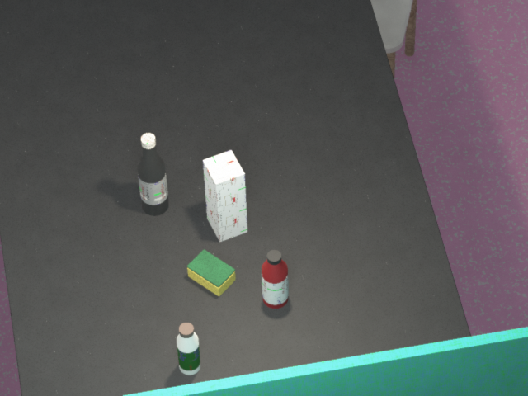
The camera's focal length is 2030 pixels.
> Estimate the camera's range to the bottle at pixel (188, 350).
That's 4.12 meters.
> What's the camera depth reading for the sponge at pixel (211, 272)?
Somewhere near 4.31 meters.
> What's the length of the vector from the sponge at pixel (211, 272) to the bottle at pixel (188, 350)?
It comes to 0.24 meters.
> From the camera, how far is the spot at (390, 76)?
Looks like 4.69 meters.
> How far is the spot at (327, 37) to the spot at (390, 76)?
About 0.19 meters, straight-line.
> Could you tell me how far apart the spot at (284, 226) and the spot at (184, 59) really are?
About 0.54 meters, straight-line.
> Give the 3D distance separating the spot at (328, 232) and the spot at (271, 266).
Around 0.26 meters.
